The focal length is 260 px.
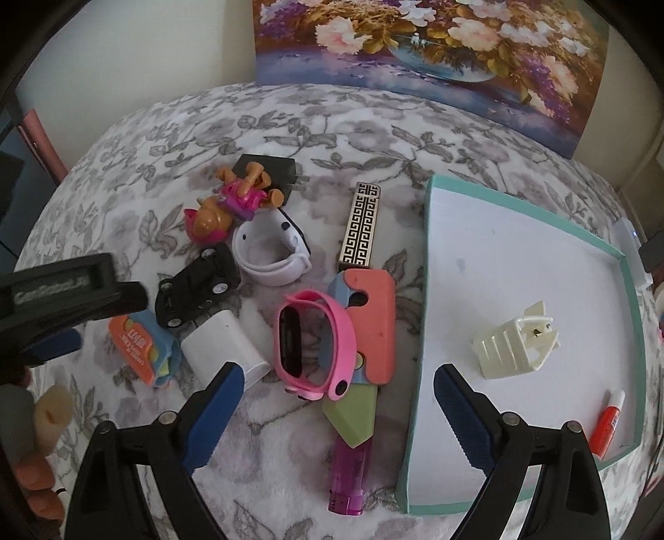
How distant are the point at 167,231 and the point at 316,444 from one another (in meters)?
0.220

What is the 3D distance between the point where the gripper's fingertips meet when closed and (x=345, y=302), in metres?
0.038

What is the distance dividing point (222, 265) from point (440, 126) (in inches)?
12.24

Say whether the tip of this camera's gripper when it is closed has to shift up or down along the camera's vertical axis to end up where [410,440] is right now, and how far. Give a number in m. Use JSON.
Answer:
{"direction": "down", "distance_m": 0.037}

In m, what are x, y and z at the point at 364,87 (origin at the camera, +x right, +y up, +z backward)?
(0.046, 0.332, -0.314)

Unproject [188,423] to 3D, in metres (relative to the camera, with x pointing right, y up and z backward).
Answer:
(-0.047, -0.041, -0.063)

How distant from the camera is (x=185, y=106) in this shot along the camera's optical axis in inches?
12.94

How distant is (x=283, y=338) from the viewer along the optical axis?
145 millimetres

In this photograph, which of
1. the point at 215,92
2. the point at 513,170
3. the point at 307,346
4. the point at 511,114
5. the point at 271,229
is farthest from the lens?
the point at 215,92

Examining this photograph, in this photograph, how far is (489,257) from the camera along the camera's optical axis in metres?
0.180

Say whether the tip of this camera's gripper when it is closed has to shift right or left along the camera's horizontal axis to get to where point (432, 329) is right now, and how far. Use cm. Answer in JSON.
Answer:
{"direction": "right", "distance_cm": 6.2}

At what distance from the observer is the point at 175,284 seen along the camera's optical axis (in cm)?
15.3

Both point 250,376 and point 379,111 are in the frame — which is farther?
point 379,111

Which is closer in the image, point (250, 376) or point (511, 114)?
point (250, 376)

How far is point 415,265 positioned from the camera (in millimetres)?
181

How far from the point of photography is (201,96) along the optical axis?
34.4cm

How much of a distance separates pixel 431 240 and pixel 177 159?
313 mm

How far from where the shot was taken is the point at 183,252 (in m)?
0.189

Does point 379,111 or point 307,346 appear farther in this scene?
point 379,111

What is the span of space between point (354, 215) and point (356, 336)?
91 mm

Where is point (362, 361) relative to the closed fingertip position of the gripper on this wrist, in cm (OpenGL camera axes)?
(1.3, 0.0, -0.4)

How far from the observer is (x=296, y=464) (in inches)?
5.03

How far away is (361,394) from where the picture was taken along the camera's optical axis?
0.417ft

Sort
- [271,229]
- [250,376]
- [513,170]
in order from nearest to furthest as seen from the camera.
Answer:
1. [250,376]
2. [271,229]
3. [513,170]

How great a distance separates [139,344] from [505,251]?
0.294 m

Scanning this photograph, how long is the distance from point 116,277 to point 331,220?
21.6cm

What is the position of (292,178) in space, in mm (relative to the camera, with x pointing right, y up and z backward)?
(-38, 99, -205)
